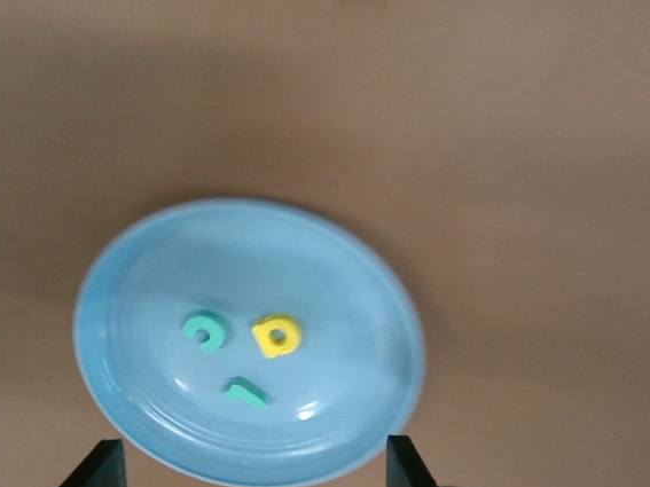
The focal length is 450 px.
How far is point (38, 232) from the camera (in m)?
0.262
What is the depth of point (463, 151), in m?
0.221
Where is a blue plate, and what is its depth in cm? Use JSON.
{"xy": [235, 417], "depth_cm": 30.3}
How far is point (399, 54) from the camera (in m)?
0.204
